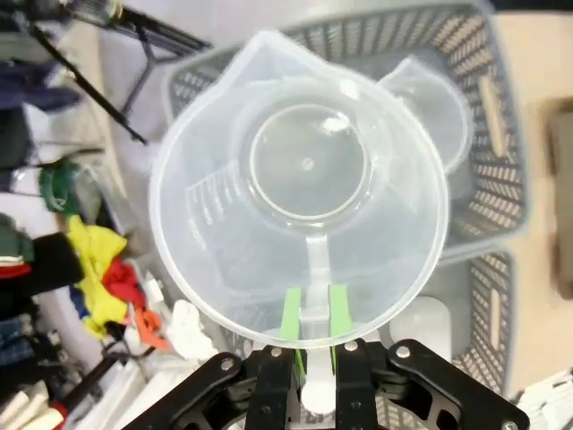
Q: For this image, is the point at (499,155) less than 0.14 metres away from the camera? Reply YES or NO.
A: NO
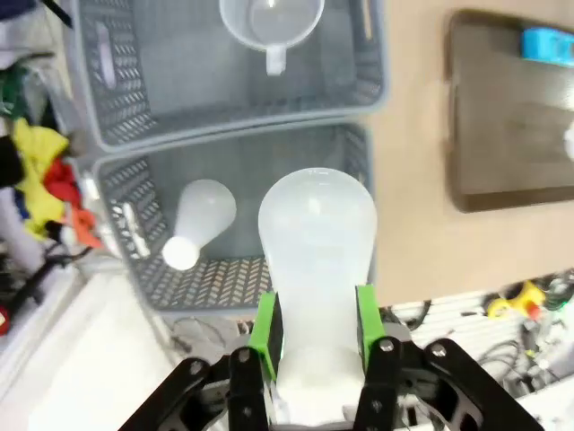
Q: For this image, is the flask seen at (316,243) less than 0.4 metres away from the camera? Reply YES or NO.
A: YES
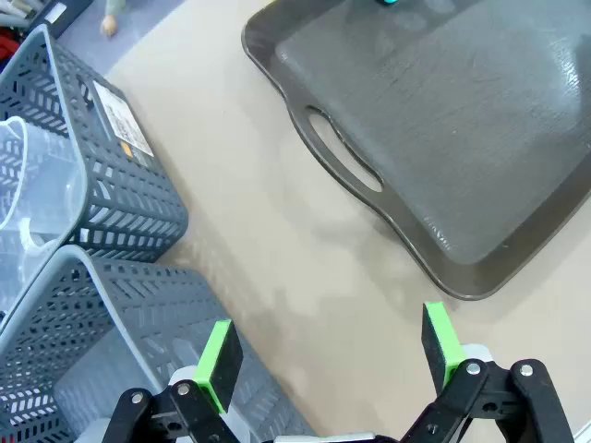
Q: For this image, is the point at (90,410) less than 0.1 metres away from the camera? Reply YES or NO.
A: NO
